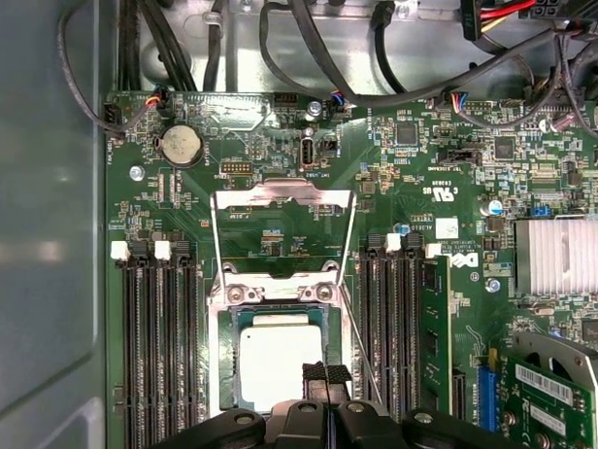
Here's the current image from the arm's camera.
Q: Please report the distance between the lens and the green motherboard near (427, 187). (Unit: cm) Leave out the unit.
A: 21.5
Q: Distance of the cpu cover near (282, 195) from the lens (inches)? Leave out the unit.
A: 8.2
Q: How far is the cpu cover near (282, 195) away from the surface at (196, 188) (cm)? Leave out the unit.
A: 4.6
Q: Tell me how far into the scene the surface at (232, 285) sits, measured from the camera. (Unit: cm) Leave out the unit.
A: 20.1
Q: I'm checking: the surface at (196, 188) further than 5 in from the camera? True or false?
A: True
